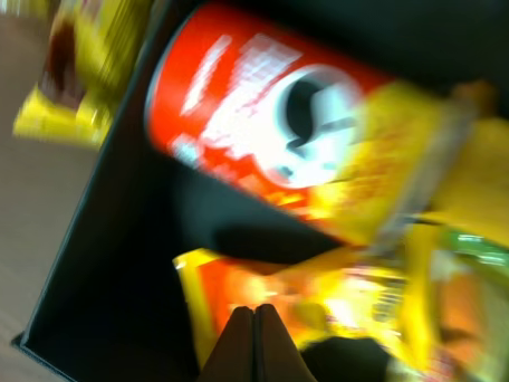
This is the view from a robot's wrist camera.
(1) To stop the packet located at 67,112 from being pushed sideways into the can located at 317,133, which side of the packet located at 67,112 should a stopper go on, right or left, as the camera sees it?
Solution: right
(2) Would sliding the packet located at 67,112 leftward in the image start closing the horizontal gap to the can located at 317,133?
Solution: no
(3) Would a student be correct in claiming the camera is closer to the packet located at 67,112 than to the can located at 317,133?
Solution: no
